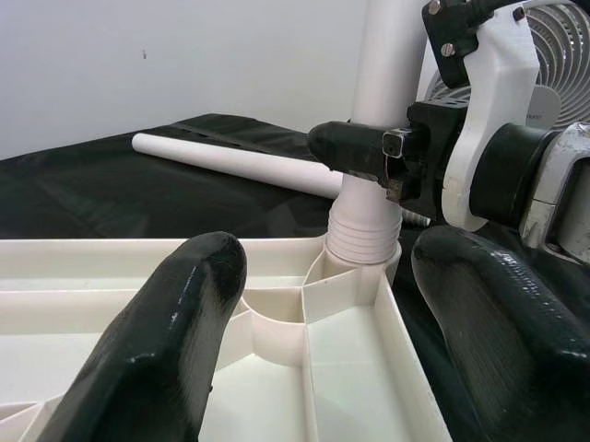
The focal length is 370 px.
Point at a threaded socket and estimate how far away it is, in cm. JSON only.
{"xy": [364, 235], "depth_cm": 23.0}
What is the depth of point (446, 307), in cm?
8.5
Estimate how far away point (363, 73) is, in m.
0.190
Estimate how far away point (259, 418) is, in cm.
18.3
